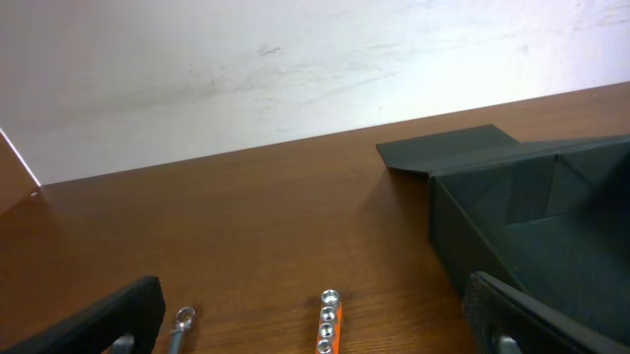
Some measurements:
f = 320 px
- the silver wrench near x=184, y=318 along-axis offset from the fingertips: 14.0 cm
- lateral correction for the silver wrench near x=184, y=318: 12.4 cm to the left
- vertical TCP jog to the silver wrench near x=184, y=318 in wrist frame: 17.9 cm down
